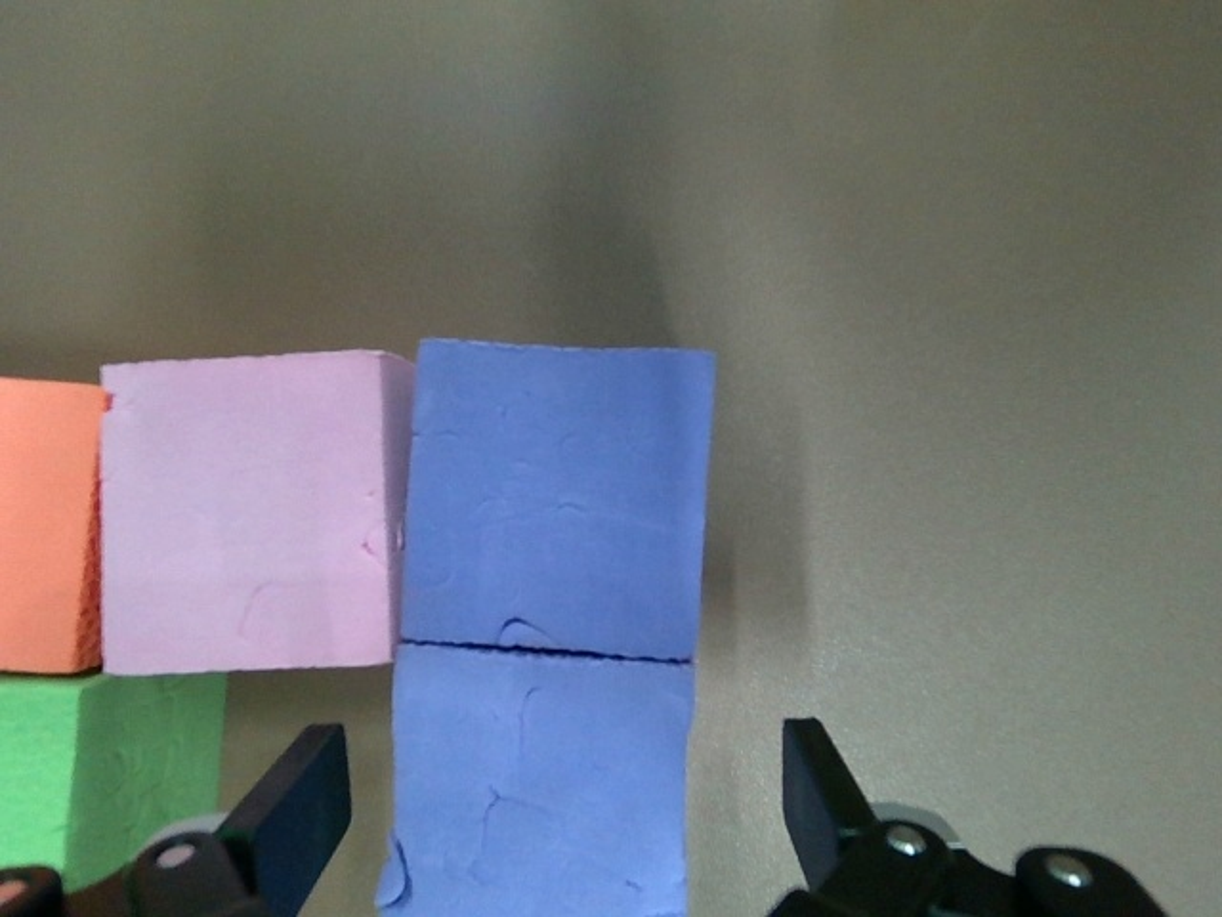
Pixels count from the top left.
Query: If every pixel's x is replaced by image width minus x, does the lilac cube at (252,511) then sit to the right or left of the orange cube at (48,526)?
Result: Left
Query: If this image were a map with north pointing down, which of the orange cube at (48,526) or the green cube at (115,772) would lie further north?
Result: The green cube
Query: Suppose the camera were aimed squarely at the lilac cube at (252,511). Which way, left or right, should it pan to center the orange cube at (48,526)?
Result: Left
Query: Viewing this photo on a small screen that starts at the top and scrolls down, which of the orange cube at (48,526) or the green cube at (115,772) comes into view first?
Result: The orange cube
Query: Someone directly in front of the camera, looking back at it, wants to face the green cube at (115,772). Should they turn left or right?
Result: Right
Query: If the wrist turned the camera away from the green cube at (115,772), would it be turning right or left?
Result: Right
